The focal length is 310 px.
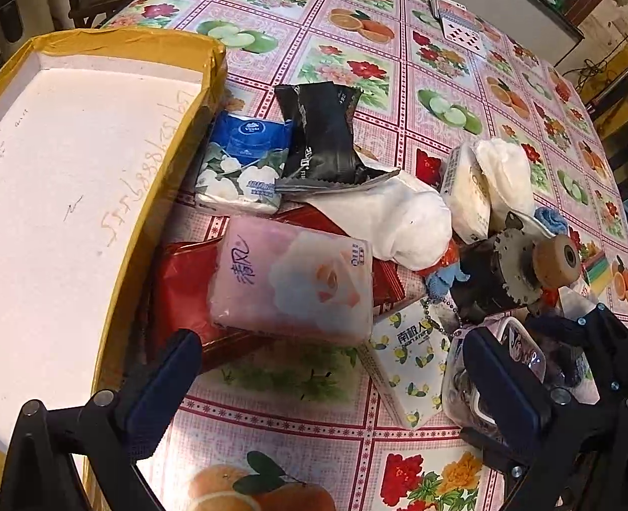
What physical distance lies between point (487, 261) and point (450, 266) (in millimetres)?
26

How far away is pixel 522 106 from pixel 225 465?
55.9cm

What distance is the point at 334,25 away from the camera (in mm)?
300

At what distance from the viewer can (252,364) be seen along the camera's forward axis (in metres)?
0.172

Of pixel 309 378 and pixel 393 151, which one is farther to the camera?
pixel 393 151

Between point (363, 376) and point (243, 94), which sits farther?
point (243, 94)

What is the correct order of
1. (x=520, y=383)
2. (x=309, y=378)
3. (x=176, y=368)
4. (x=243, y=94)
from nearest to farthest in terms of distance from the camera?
(x=520, y=383), (x=176, y=368), (x=309, y=378), (x=243, y=94)

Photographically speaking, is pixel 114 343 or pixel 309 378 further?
pixel 309 378

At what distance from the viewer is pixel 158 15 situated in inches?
8.98

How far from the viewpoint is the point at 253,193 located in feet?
0.589

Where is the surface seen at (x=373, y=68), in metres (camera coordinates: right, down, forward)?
(0.062, -0.201, 0.286)

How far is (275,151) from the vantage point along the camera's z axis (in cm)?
19.4

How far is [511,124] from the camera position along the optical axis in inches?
12.90

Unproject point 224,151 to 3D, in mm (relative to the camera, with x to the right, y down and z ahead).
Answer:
(-58, -65, 185)

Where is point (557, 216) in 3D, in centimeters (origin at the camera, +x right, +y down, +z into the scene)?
(23.8, -3.5, 23.4)

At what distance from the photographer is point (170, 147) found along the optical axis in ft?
0.487

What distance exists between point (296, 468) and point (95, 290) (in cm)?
15.9

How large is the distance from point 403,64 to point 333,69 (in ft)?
0.329

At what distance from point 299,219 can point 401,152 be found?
12.8 cm

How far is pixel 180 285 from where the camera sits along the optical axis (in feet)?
0.513

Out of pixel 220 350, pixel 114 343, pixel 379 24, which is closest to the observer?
pixel 114 343

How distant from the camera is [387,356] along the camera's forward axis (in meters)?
0.168

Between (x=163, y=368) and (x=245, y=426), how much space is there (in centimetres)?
10.1
